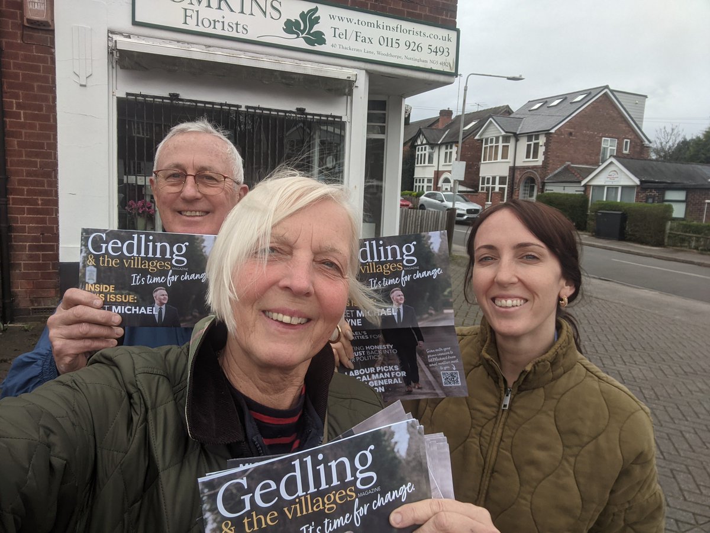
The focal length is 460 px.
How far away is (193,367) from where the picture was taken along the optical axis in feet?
3.82

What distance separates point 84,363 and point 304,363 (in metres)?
0.74

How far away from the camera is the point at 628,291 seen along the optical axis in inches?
483

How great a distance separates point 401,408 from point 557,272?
104 centimetres

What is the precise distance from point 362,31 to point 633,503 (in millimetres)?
6422

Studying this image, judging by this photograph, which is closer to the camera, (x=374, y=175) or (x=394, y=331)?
(x=394, y=331)

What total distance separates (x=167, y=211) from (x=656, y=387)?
6312mm

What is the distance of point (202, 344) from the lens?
1219 millimetres

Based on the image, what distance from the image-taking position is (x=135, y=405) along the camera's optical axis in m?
1.06

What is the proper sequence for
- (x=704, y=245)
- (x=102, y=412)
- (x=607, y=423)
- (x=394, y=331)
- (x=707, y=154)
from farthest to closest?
(x=707, y=154) → (x=704, y=245) → (x=394, y=331) → (x=607, y=423) → (x=102, y=412)

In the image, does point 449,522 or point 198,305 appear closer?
point 449,522

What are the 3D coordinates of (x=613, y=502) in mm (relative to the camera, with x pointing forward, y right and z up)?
(1608, 901, -822)

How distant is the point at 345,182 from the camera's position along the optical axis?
266 inches

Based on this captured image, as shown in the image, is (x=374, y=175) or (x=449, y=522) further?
(x=374, y=175)

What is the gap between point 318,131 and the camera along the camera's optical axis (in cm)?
677

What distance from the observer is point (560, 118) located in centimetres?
3803

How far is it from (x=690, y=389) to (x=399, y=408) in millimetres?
6430

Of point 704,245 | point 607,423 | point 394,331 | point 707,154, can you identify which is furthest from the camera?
point 707,154

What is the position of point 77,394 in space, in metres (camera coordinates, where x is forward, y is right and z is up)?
(1.02, -0.61, -0.28)

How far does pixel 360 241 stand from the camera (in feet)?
5.76

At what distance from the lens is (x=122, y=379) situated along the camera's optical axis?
3.58ft

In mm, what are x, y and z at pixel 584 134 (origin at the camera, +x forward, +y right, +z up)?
(38344, 19113, 10996)

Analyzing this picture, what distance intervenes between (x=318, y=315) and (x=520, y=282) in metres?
0.90
